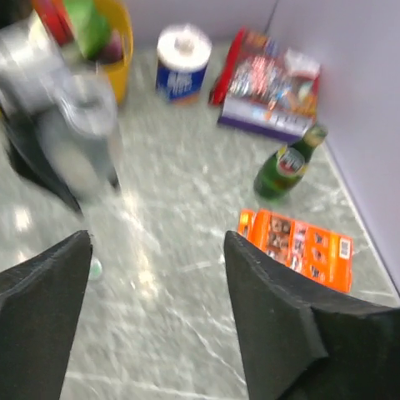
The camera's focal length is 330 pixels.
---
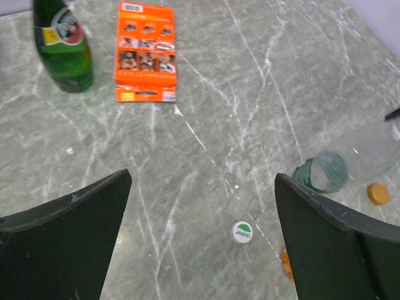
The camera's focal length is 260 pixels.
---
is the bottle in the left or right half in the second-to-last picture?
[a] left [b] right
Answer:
b
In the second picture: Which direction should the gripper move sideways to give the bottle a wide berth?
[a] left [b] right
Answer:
b
